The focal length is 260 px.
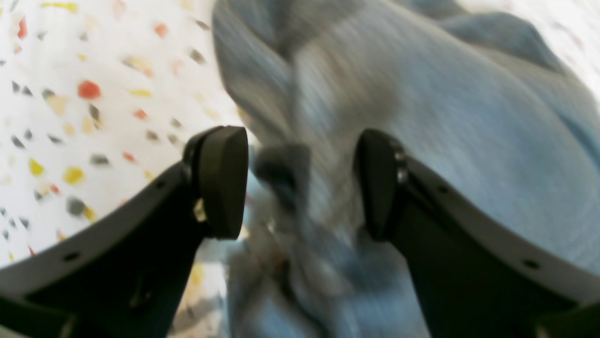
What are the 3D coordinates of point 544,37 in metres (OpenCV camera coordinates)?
(0.180, -0.097, 0.186)

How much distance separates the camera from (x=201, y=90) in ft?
0.56

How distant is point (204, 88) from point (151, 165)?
6.2 centimetres

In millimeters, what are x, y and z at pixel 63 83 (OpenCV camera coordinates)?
(-151, -55, 162)

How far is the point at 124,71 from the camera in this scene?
164 millimetres

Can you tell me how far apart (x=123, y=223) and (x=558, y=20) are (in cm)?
29.2

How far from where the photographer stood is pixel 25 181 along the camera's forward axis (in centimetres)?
16.6

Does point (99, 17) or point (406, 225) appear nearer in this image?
point (406, 225)

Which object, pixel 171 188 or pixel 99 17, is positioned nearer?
pixel 171 188

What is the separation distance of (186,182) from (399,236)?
7.3cm

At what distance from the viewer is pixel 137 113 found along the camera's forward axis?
0.17 metres

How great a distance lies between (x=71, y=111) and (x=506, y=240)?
227 mm

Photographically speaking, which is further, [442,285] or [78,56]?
[78,56]

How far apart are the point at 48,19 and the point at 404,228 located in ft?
0.76

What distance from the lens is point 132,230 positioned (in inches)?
2.42

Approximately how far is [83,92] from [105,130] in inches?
1.06

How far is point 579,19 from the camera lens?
0.19 metres

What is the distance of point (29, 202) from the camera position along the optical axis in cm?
16.8

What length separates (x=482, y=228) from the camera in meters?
0.06

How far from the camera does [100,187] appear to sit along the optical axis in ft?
0.56

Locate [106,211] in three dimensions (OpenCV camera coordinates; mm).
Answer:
(-130, 28, 171)
